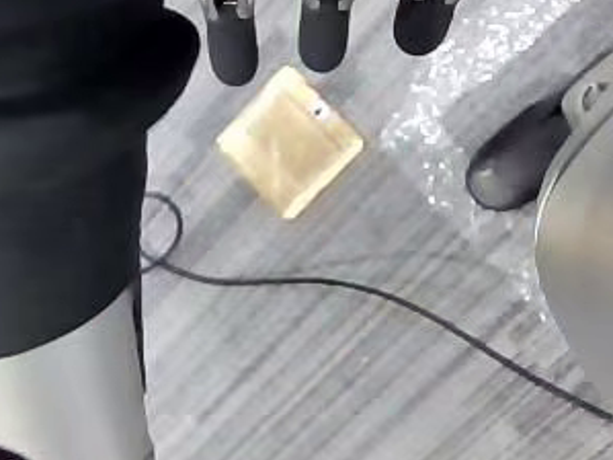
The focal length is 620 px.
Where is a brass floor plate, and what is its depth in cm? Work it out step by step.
Position in the image: (292, 146)
Opposite edges: (249, 105), (329, 184)
Size in the image = sqrt((329 - 249)^2 + (184 - 105)^2) = 112 px
Physical size ≈ 11.2 cm
Distance from the camera = focal length * physical size / size in the image = 620 * 11.2 / 112 = 62.0 cm
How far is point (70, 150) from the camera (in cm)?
5.8
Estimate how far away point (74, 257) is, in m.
0.067
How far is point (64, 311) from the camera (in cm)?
7.0
